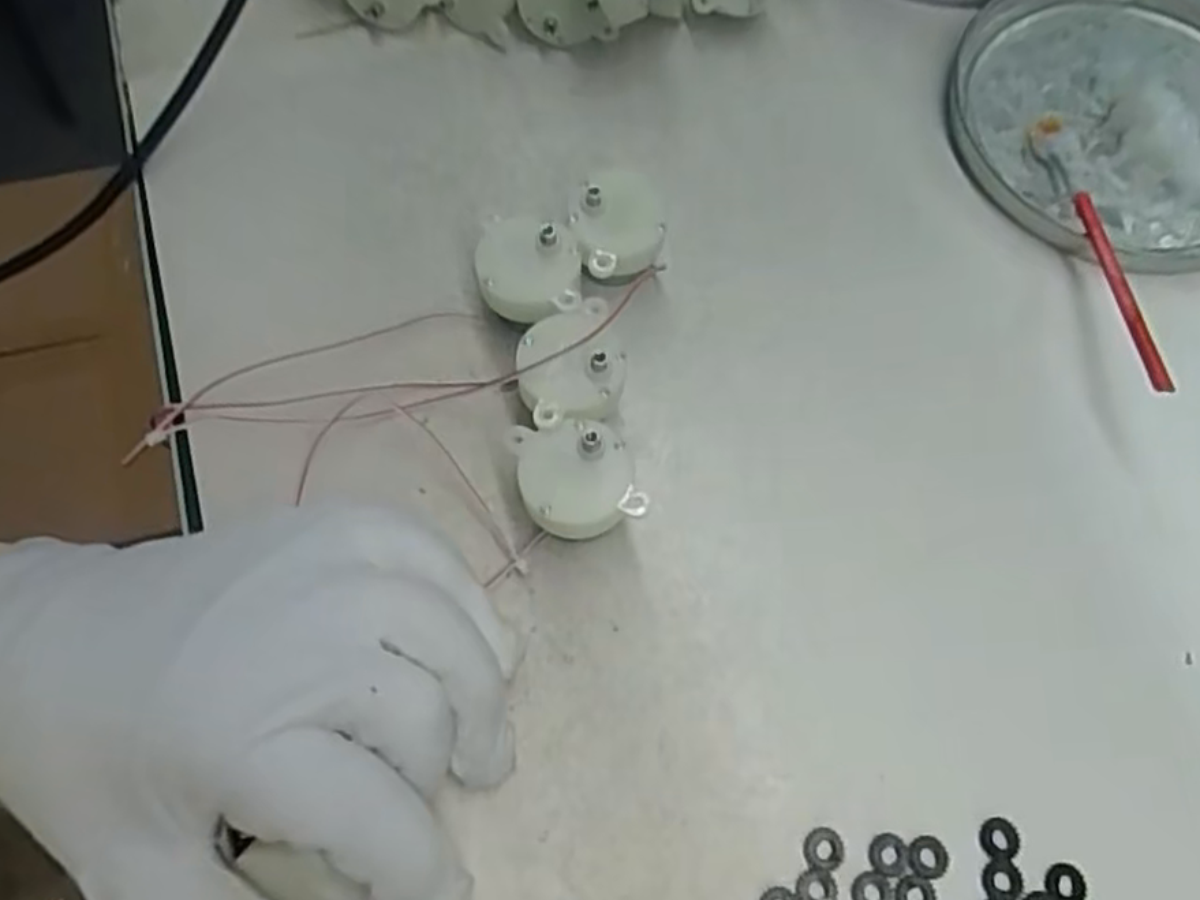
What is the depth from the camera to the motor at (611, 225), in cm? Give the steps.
Edges: (617, 169), (617, 282)
Actual span parallel to the image plane: about 3.6 cm
Apparent span = 282 - 169 = 113 px
Focal length: about 890 px
Depth = focal length * actual span / apparent span = 890 * 3.6 / 113 = 28.4 cm
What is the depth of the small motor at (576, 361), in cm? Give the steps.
Edges: (580, 299), (580, 419)
Actual span parallel to the image plane: about 3.6 cm
Apparent span = 419 - 299 = 120 px
Depth = focal length * actual span / apparent span = 890 * 3.6 / 120 = 26.7 cm
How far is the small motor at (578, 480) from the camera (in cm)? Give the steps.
Edges: (520, 496), (646, 496)
Actual span parallel to the image plane: about 3.6 cm
Apparent span = 646 - 520 = 126 px
Depth = focal length * actual span / apparent span = 890 * 3.6 / 126 = 25.4 cm
